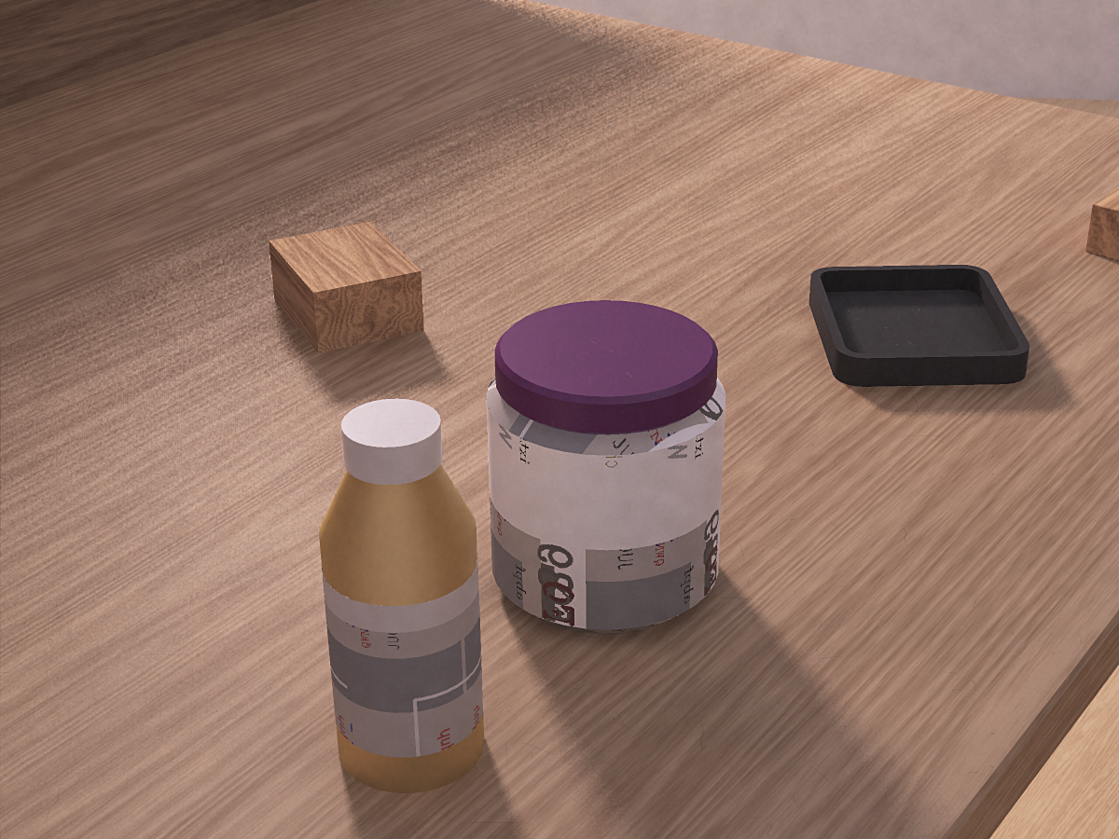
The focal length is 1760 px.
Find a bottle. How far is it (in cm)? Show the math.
Pixel: (402, 605)
Opposite edges: (391, 399), (410, 793)
Span in the image = sqrt((410 - 391)^2 + (793 - 399)^2) = 394 px
Physical span: about 13.1 cm
Depth = focal length * physical span / span in the image = 1760 * 13.1 / 394 = 58.5 cm
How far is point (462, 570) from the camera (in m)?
0.543
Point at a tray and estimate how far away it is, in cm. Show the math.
Pixel: (917, 326)
Opposite edges: (817, 327), (1018, 323)
Span in the image = sqrt((1018 - 817)^2 + (327 - 323)^2) = 201 px
Physical span: about 9.4 cm
Depth = focal length * physical span / span in the image = 1760 * 9.4 / 201 = 82.3 cm
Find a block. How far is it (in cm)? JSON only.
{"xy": [346, 286], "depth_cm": 83.7}
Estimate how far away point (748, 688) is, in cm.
61.8
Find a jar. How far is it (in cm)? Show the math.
Pixel: (605, 464)
Opposite edges: (605, 300), (605, 632)
Span in the image = 632 - 300 = 332 px
Physical span: about 12.4 cm
Depth = focal length * physical span / span in the image = 1760 * 12.4 / 332 = 65.7 cm
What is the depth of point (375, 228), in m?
0.897
